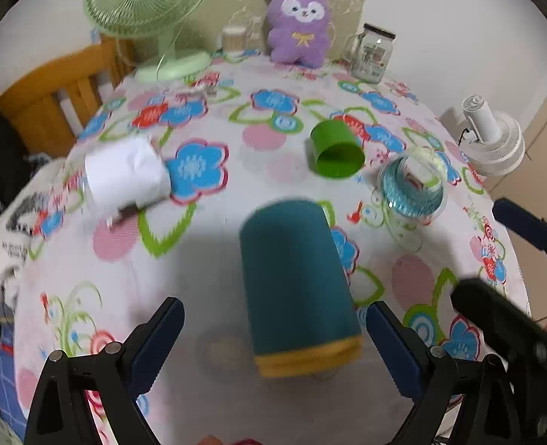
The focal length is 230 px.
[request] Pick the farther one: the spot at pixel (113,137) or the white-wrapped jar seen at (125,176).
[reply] the spot at pixel (113,137)
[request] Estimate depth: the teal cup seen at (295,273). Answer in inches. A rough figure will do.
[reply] roughly 5 inches
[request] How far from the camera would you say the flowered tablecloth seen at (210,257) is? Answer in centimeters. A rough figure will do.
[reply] roughly 19 centimeters
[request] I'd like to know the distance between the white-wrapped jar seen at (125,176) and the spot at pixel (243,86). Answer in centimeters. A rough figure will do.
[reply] roughly 28 centimeters
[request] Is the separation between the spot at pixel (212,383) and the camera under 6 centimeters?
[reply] no
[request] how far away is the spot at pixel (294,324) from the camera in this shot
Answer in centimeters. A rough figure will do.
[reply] roughly 11 centimeters
